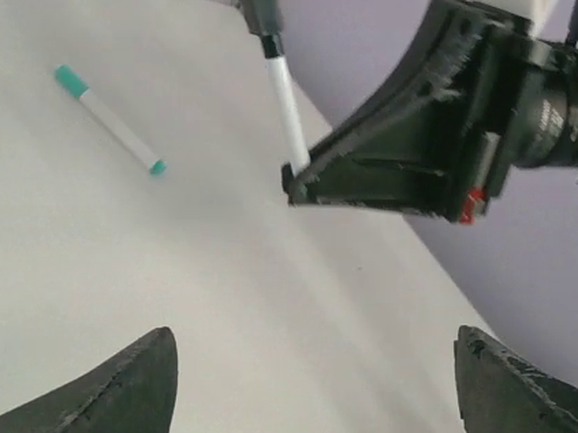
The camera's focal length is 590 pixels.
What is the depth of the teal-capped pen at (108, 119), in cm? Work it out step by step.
True size ≈ 12.6 cm
Edges: (56, 67), (162, 172)
Size in the image = √((162 - 56)² + (172 - 67)²) = 149 px
Distance = focal length × true size / size in the image = 590 × 12.6 / 149 = 49.9 cm
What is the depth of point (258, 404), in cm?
40.9
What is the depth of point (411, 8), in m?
0.757
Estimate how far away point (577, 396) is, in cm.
9.9
